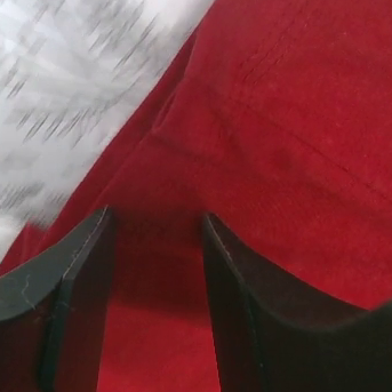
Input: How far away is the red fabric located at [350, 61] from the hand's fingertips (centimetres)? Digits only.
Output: 8
